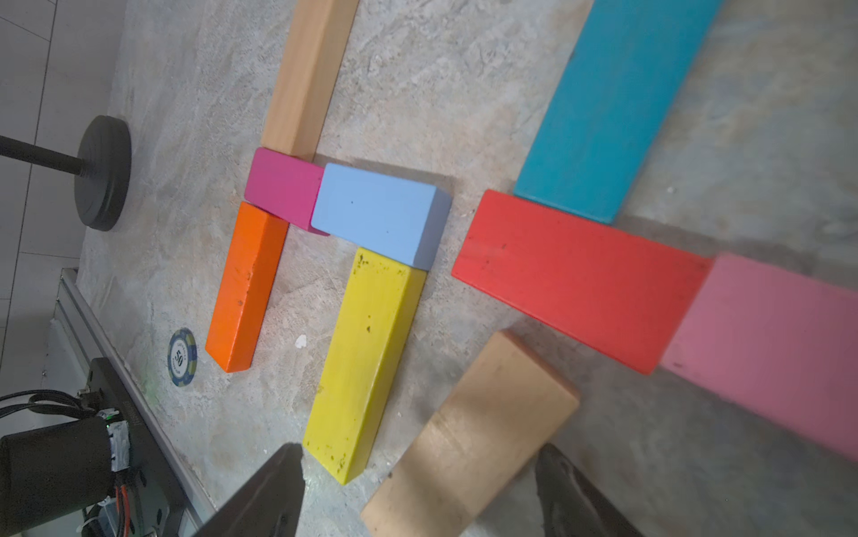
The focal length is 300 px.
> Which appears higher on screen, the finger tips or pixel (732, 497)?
the finger tips
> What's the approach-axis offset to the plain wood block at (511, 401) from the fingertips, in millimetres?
5
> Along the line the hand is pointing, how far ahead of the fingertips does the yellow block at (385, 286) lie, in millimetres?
42
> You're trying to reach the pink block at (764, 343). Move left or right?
right
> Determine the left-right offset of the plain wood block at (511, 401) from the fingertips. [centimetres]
2.9 to the right
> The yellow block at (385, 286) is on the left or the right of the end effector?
left
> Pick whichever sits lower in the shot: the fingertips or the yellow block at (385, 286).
the fingertips
